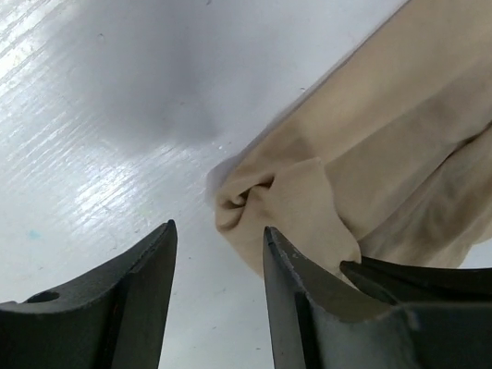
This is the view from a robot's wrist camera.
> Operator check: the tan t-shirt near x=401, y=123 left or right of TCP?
Right.
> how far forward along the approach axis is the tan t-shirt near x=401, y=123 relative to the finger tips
0.092 m.
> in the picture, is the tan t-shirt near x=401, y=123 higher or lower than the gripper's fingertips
Higher.
